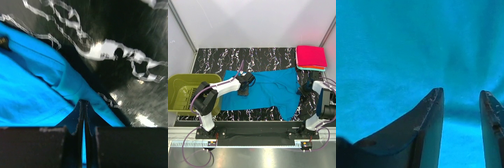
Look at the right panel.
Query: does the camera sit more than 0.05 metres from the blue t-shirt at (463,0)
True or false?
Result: True.
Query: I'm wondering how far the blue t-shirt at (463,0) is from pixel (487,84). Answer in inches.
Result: 2.0 inches.
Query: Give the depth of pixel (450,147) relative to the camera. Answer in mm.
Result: 185 millimetres.
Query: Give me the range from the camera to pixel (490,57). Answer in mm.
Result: 140 millimetres.
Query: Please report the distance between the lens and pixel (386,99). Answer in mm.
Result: 177 millimetres.
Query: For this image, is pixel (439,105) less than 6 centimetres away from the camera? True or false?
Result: False.
